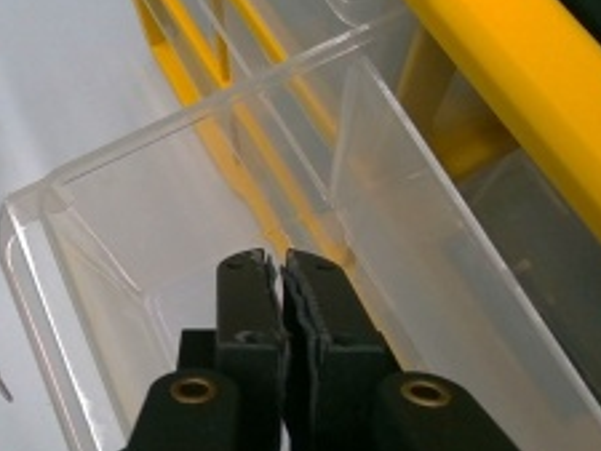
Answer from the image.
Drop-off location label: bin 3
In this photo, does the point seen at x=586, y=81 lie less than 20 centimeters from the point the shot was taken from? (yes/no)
yes

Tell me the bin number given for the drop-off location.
The drop-off location is bin 3.

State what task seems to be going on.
The gripper seems to be reaching into or hovering over a clear bin, perhaps to place or pick something.

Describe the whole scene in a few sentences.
A black two-fingered gripper reaches over a clear plastic bin that looks empty. Yellow frame pieces run behind and beside the bin, with more clear plastic at the upper right. The surface at the left is pale grey.

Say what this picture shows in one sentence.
It shows a black gripper with its jaws nearly closed above a transparent plastic container, with yellow bars around it.

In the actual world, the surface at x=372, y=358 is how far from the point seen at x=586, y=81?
approximately 5.8 centimeters

